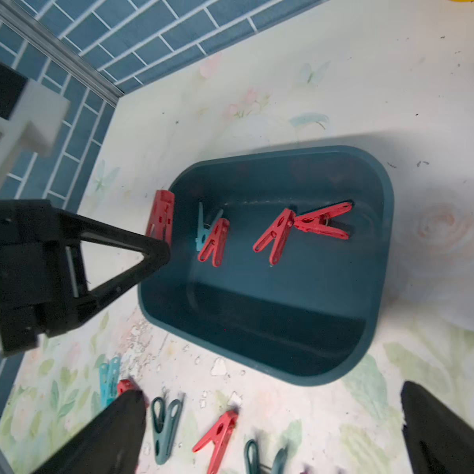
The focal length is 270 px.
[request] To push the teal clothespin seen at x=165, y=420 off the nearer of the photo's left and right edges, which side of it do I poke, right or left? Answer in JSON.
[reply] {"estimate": "right"}
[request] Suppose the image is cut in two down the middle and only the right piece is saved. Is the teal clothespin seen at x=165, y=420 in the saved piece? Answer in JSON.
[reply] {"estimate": "no"}
